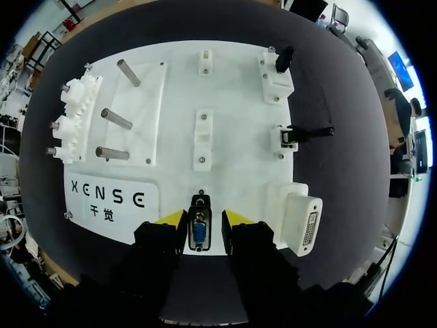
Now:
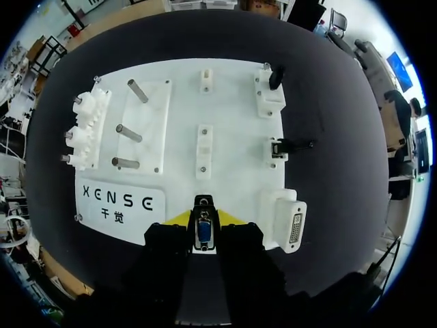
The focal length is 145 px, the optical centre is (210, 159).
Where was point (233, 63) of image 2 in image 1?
[235, 46]
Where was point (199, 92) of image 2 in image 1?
[198, 74]
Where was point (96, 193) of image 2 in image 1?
[84, 188]
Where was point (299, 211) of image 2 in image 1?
[315, 209]
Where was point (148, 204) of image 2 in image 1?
[139, 200]
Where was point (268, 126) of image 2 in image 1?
[275, 113]
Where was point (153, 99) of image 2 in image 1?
[146, 82]
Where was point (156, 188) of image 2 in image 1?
[148, 182]
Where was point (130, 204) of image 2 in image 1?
[120, 200]
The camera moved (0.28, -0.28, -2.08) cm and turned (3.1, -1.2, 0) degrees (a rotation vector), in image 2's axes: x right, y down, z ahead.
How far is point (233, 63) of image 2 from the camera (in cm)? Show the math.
In image 1: (235, 46)
Lens distortion: too large to triangulate
Depth ≈ 16.9 cm
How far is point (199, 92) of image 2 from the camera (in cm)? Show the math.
In image 1: (198, 74)
Lens distortion: too large to triangulate
Depth ≈ 16.4 cm
